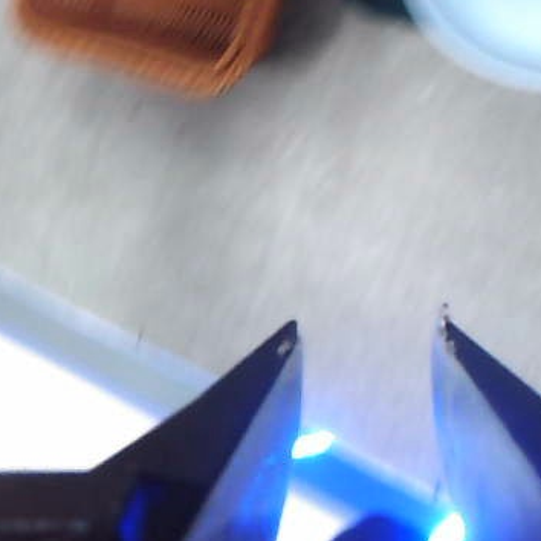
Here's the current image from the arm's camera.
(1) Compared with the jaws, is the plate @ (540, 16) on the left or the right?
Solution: right
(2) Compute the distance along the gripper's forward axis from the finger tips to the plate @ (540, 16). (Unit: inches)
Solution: ~10.7 inches
